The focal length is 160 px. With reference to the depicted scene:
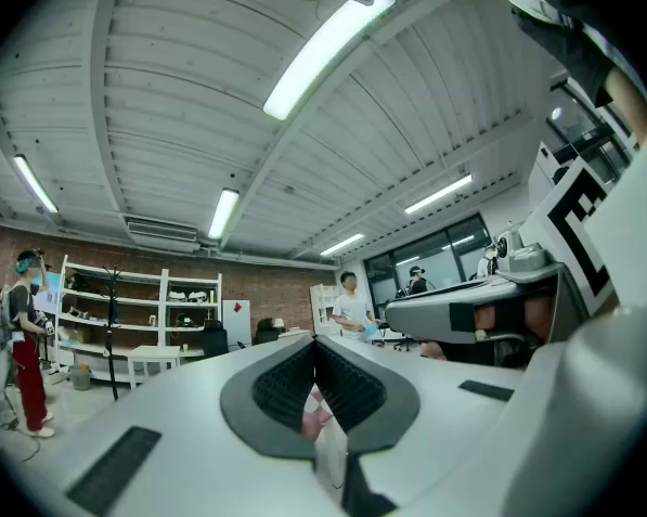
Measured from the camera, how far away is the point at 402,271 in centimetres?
468.8

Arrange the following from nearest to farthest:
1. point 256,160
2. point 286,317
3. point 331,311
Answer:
1. point 256,160
2. point 286,317
3. point 331,311

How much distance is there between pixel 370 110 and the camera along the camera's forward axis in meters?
1.332

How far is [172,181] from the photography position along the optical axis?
1627mm

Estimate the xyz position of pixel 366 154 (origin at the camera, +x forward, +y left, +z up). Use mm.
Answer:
(1921, -586, 1374)

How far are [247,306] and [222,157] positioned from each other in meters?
2.660

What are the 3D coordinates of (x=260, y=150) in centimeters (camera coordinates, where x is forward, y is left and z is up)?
(161.7, 72.2, 126.6)

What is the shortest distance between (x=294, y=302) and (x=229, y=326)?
2137 millimetres

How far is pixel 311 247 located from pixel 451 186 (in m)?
3.259

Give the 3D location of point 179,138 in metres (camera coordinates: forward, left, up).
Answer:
(1.146, 1.540, 1.300)

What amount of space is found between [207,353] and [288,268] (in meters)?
3.163

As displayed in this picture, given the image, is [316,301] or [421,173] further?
[316,301]

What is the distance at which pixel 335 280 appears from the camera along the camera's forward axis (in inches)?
240.05

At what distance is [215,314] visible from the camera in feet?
9.766

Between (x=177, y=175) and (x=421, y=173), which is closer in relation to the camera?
(x=177, y=175)

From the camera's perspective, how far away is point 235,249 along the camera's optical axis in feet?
12.954

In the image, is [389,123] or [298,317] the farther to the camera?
[298,317]

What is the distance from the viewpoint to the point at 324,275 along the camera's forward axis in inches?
228.21

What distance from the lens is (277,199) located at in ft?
8.385

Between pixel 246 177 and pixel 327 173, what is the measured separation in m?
1.135

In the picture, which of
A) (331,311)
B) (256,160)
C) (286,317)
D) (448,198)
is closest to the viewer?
(256,160)

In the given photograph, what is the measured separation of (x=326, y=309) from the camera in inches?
201.69

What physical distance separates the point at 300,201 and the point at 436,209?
3.343 metres
